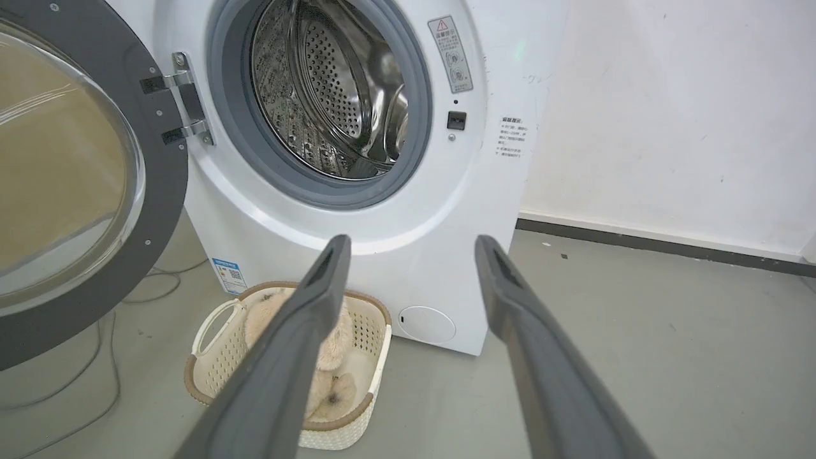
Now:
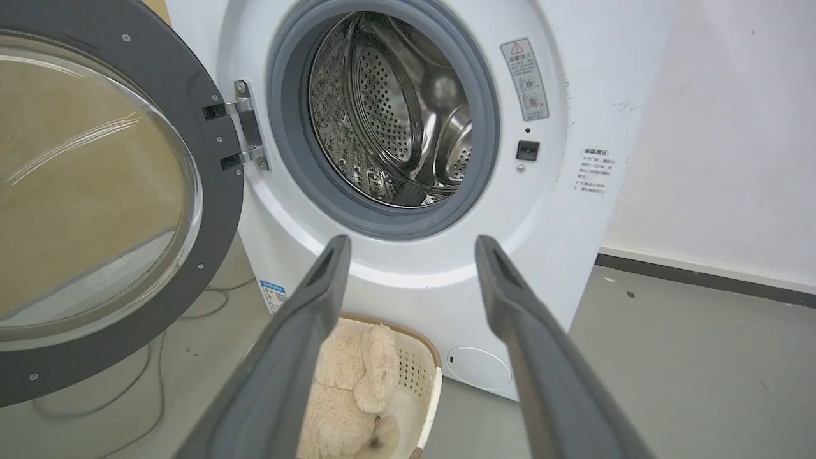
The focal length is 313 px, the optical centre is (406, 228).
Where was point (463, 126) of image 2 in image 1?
[409, 102]
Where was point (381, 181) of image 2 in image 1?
[333, 157]
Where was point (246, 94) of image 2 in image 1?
[185, 67]
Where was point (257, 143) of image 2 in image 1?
[200, 117]
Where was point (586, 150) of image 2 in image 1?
[504, 119]
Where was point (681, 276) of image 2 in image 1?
[608, 239]
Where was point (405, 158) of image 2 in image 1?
[356, 134]
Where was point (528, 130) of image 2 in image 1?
[456, 101]
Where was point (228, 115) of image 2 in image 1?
[167, 88]
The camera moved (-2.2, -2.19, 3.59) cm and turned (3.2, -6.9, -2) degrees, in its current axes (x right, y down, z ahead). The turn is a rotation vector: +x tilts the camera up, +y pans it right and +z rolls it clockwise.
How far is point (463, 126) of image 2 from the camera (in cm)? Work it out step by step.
In image 1: (409, 102)
Lens distortion: small
Corrected for the turn = (409, 102) rotated by (-3.2, 6.9, 2) degrees = (451, 122)
Parallax in x = 451 − 463 = -12 px
Pixels from centre = 451 − 406 = 45 px
Depth = (focal length × move right − pixels from centre × move ahead) / parallax = (313 × (-2.2) − 45 × 3.59) / (-12) = (-688.6 − 161.55) / (-12) = -850.15 / (-12) = 70.8 cm
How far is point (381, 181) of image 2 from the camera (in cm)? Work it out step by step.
In image 1: (333, 157)
Lens distortion: small
Corrected for the turn = (333, 157) rotated by (-3.2, 6.9, 2) degrees = (375, 175)
Parallax in x = 375 − 381 = -6 px, too small to triangulate
Estimated depth ≈ 79.1 cm
